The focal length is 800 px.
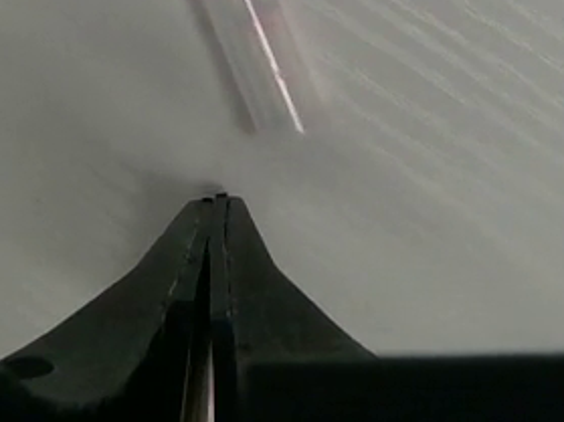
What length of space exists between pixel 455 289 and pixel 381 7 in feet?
0.191

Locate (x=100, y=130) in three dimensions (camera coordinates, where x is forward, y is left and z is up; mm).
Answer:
(150, 35, 16)

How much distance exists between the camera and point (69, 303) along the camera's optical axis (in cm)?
16.3

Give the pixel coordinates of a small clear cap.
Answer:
(243,25)

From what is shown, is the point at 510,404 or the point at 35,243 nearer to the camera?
the point at 510,404

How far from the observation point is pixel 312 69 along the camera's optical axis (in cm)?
14.7

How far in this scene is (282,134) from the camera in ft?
0.496

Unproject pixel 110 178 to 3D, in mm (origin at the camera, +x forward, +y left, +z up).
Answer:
(154, 33, 6)

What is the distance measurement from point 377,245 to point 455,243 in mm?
15

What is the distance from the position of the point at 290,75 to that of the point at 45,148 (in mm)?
49

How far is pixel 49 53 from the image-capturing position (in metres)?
0.145

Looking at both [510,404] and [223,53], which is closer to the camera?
[510,404]

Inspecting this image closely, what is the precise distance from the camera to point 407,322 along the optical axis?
16.5 centimetres

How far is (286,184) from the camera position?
0.507 feet

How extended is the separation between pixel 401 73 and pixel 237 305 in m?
0.070

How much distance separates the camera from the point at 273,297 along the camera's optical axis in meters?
0.098

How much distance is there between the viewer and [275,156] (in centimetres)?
15.3
